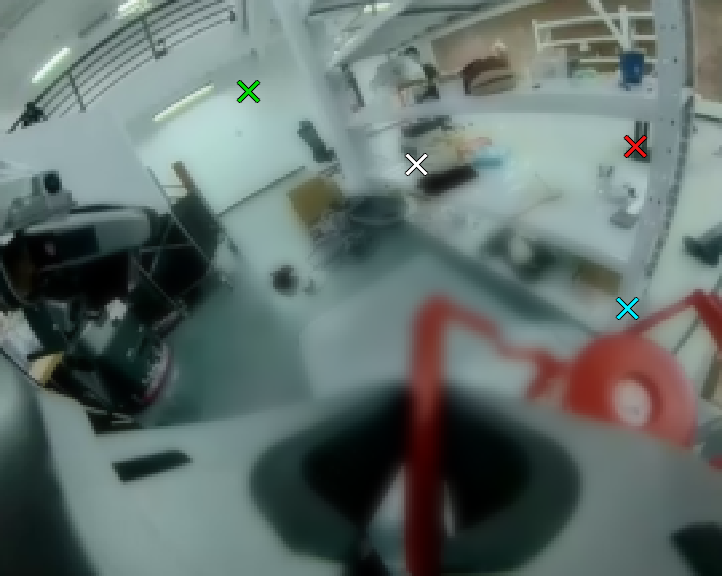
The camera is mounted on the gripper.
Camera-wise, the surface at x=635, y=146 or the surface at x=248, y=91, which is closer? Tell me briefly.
The nearer one is the surface at x=635, y=146.

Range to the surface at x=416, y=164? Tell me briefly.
5.2 feet from the camera.

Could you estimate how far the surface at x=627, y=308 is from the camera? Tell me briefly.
Maybe 1.6 feet.

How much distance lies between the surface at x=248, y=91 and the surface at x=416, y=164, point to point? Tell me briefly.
About 15.9 feet, straight-line.

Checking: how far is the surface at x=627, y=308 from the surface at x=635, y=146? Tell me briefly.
About 8.2 feet, straight-line.

